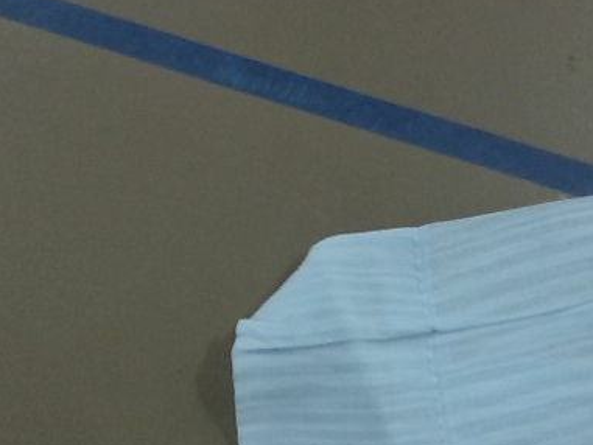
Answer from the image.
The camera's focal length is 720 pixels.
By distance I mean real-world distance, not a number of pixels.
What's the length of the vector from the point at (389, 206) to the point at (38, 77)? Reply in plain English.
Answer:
I get 9.6 centimeters.
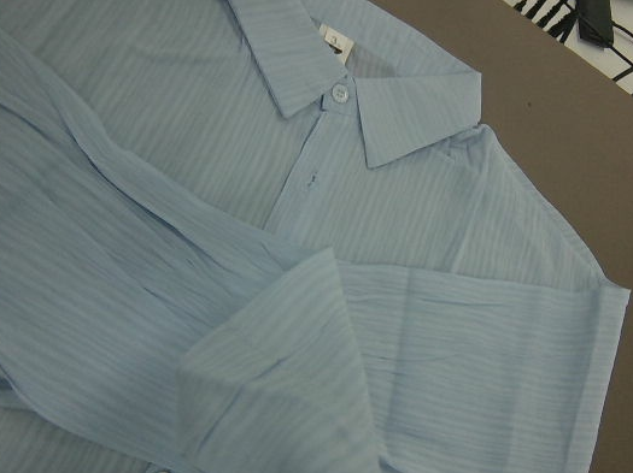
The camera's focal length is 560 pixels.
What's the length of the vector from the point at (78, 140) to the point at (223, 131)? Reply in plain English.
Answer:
I get 7.9 centimeters.
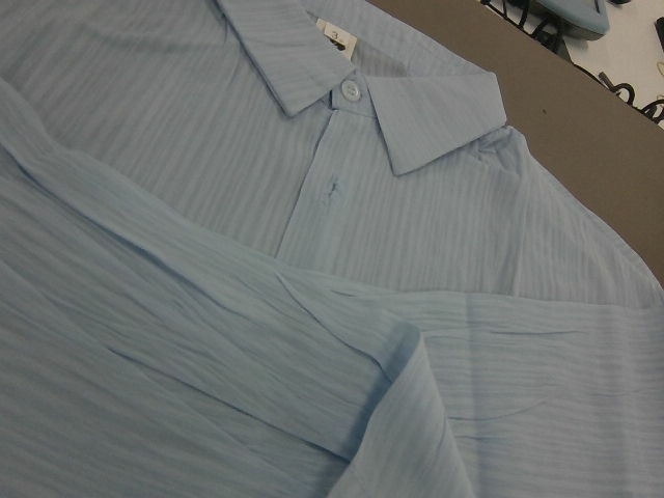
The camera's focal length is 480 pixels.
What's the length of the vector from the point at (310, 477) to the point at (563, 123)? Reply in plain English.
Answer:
I get 31.7 centimeters.
